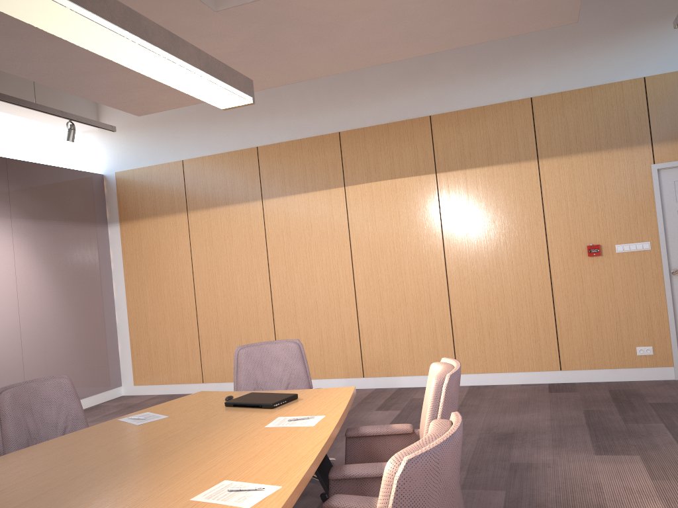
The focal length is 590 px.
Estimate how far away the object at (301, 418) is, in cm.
265.9
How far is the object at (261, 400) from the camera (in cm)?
311.1
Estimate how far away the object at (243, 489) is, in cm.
183.4
